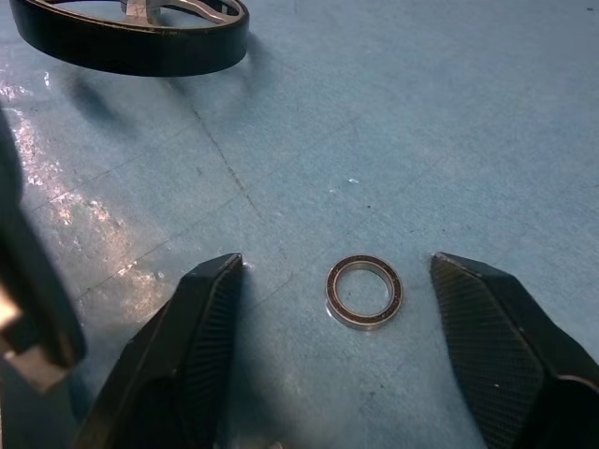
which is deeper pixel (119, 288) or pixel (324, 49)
pixel (324, 49)
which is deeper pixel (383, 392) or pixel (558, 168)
pixel (558, 168)
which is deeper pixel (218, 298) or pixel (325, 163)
pixel (325, 163)
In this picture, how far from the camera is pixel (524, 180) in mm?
137mm
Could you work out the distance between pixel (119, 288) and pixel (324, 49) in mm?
149mm
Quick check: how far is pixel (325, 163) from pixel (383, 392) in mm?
80mm
